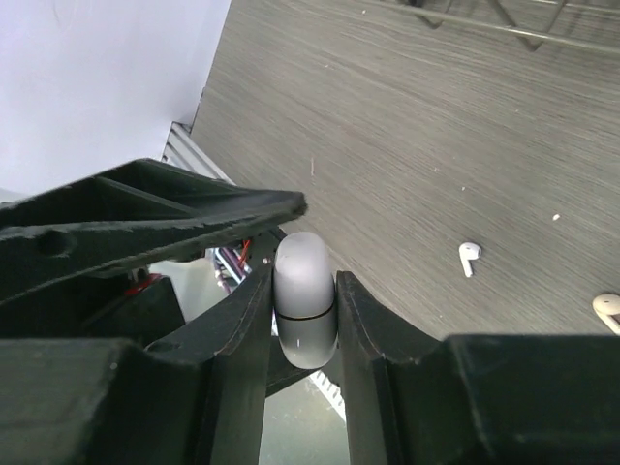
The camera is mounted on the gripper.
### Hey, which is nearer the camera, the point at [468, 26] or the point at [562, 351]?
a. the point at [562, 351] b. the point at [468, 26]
a

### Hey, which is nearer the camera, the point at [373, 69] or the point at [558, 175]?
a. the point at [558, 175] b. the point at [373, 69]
a

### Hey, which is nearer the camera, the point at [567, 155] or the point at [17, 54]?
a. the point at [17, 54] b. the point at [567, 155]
b

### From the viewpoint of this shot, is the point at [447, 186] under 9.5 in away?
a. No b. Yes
a

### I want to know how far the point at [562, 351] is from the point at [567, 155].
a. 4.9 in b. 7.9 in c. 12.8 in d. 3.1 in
c

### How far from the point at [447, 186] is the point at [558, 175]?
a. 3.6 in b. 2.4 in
a

